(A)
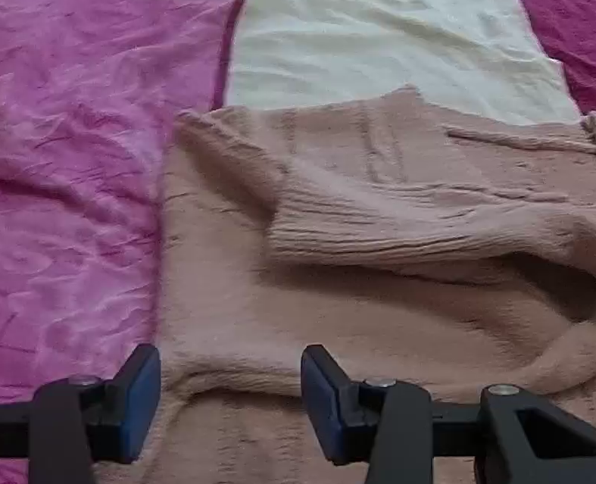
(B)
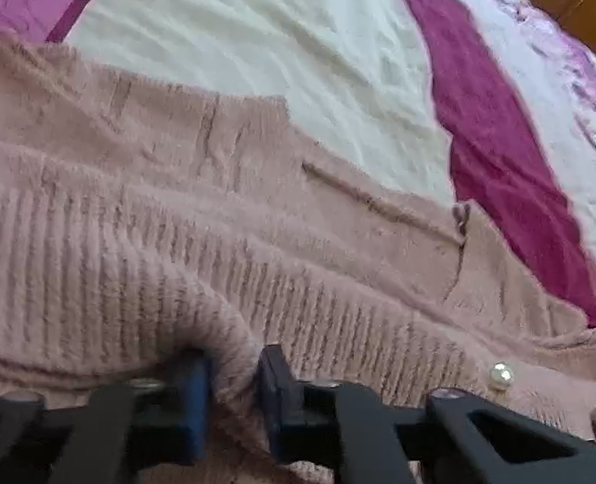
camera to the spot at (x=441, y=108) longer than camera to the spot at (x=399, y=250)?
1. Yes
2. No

1

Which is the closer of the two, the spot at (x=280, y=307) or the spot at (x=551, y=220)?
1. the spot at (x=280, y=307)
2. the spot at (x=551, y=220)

1

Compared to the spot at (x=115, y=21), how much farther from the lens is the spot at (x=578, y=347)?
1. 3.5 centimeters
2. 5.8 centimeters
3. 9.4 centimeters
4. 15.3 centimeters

2

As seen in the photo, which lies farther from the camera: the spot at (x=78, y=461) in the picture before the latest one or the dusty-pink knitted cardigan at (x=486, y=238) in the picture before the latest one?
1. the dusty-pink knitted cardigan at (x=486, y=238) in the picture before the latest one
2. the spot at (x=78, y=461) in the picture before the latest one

1

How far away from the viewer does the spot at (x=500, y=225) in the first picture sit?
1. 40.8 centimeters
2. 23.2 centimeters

2

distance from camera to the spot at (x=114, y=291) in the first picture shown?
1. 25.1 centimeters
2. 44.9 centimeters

1

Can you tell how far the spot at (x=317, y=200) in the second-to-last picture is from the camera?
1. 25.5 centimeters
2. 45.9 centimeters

1

